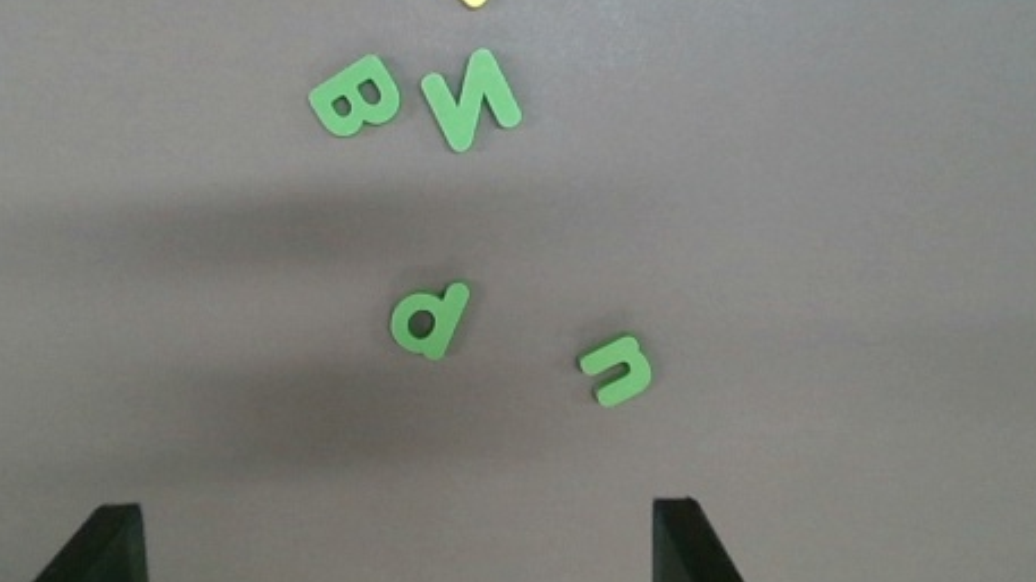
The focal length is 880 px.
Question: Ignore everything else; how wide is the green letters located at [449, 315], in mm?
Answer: 24

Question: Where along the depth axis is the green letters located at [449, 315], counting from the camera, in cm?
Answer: 33.8

